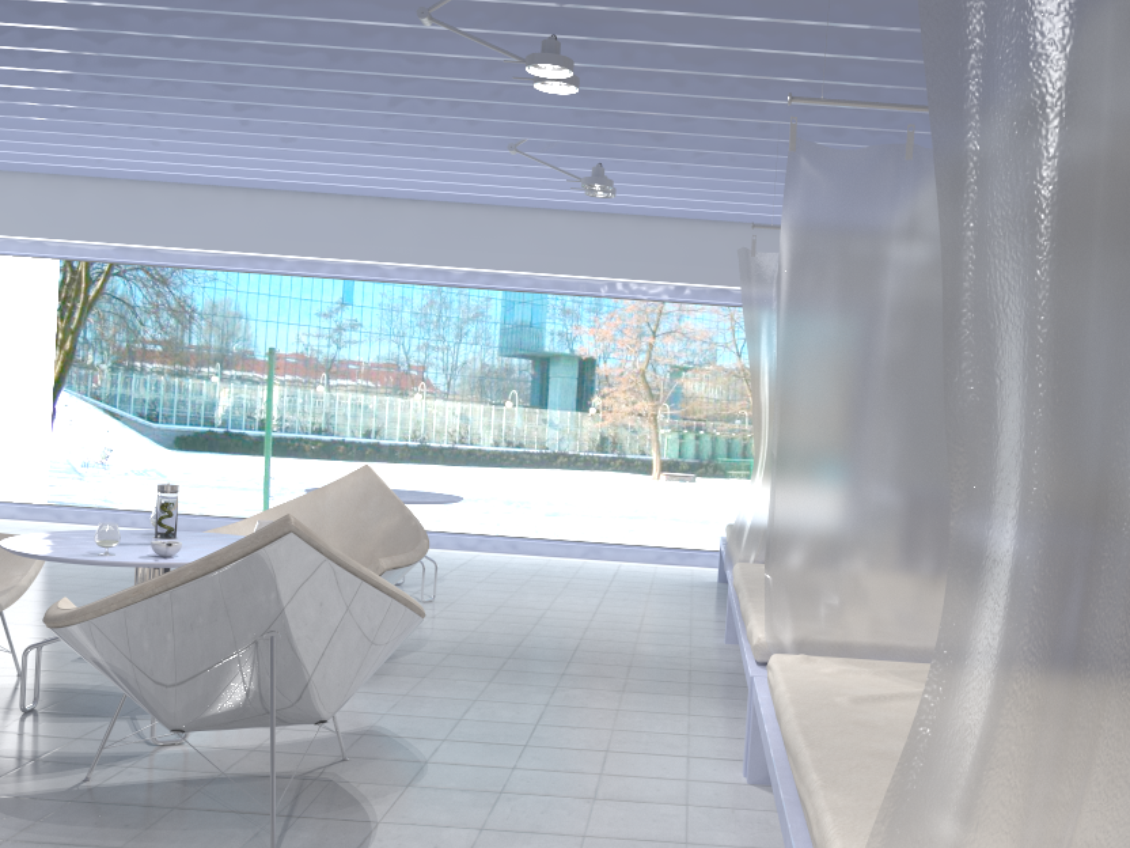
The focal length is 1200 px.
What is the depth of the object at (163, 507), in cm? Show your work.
Edges: (166, 483), (164, 539)
Actual size ~ 17.5 cm
Size in the image = sqrt((166 - 164)**2 + (539 - 483)**2) = 56 px
Depth = focal length * actual size / size in the image = 1200 * 17.5 / 56 = 375.0 cm
